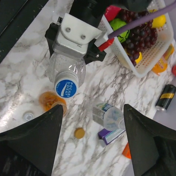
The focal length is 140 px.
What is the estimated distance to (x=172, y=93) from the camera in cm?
71.2

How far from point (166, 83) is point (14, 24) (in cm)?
74.2

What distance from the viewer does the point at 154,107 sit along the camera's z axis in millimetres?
747

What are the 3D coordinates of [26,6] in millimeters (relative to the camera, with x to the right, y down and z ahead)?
(-167, -222, 401)

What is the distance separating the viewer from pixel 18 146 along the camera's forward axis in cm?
7.1

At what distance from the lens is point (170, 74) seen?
2.512 ft

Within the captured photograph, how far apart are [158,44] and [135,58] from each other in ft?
0.568

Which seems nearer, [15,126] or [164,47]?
[15,126]

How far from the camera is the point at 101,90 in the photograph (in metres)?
0.562

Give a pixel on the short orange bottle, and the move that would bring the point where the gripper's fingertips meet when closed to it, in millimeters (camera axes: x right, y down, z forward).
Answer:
[51,102], offset (-99, 18, 237)

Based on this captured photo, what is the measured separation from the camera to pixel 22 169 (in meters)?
0.075

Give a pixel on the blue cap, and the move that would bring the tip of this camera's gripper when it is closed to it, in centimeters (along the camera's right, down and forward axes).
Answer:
[66,88], offset (-3.1, -2.0, 3.1)

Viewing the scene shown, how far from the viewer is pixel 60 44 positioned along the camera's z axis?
6.99 inches

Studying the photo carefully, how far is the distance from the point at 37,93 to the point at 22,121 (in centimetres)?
9.4

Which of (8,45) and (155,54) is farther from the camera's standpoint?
(155,54)

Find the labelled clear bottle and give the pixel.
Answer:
(108,115)

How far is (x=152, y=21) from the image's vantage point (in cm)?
45.5

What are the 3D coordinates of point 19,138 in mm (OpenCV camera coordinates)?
(-33, 25, 72)

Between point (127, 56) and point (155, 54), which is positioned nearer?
point (127, 56)

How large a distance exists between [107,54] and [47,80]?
241 mm

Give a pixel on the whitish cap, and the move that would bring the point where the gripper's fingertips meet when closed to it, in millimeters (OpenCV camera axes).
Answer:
(28, 116), offset (-182, 65, 290)

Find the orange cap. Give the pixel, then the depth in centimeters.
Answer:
(79, 132), 53.1 centimeters
